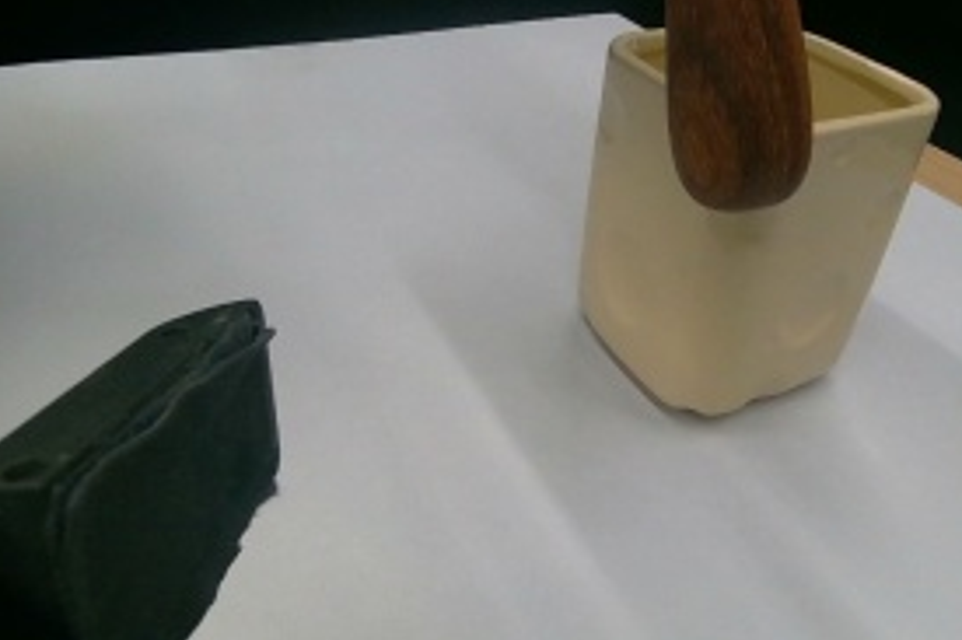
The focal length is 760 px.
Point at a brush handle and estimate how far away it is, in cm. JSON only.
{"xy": [732, 19], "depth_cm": 15.9}
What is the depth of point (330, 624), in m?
0.19
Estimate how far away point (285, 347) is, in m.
0.27
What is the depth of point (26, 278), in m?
0.29
